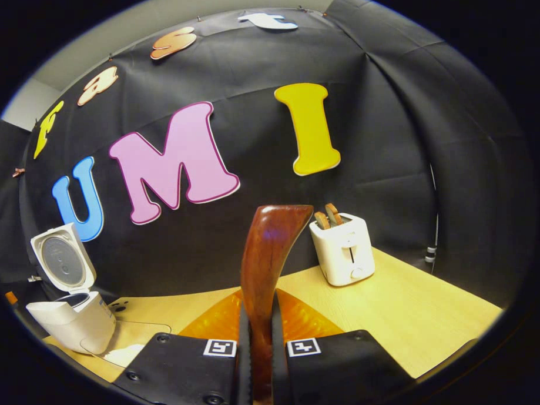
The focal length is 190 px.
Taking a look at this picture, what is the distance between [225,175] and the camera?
49.0 cm

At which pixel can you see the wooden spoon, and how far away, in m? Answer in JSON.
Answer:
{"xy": [267, 267], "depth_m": 0.089}

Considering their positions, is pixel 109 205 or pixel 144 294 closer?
pixel 109 205

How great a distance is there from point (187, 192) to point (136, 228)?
23.6cm

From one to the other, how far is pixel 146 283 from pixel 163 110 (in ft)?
2.28

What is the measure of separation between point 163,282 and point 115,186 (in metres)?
0.42

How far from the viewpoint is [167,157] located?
45.8 cm

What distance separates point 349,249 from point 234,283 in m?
0.41

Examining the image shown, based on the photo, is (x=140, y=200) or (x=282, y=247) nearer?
(x=282, y=247)

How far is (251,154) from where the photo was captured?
489mm

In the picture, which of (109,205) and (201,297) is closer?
(109,205)

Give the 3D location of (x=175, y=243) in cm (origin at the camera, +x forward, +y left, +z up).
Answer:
(52.3, 29.2, -14.5)

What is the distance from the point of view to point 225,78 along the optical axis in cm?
44.1

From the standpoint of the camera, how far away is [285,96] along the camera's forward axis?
1.511ft

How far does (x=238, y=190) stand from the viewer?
1.665 feet

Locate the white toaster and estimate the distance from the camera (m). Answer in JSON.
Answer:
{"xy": [344, 249], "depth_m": 0.389}

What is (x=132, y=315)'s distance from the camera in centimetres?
43.1

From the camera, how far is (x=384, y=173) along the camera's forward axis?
1.694ft

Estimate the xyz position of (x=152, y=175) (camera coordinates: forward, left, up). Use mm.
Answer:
(460, 335, 91)
